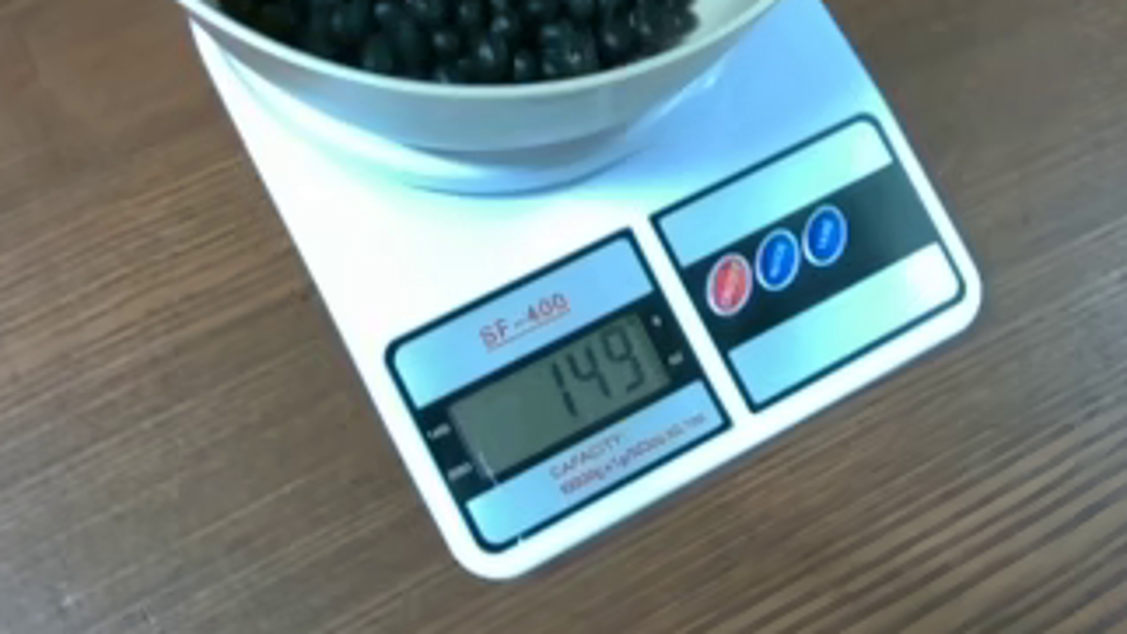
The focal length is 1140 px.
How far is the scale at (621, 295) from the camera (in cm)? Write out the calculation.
Physical size: about 15.0 cm
Edges: (333, 314), (852, 53)
Apparent size = sqrt((852 - 333)^2 + (314 - 53)^2) = 581 px
Distance = focal length * physical size / apparent size = 1140 * 15.0 / 581 = 29.4 cm
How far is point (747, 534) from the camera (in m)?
0.29
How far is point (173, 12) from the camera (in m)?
0.31
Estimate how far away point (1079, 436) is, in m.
0.31
